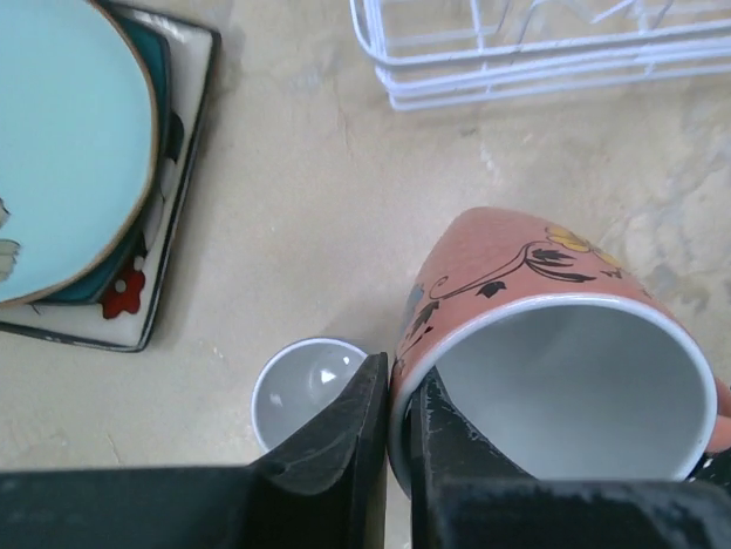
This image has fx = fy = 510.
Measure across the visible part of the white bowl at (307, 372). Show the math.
True size ≈ 5.9 cm
Edges: (252, 422), (345, 342)
Size in pixels = √((345 − 252)² + (422 − 342)²) = 123 px
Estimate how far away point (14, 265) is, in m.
0.289
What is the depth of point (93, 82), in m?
0.293
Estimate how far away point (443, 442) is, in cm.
8.5
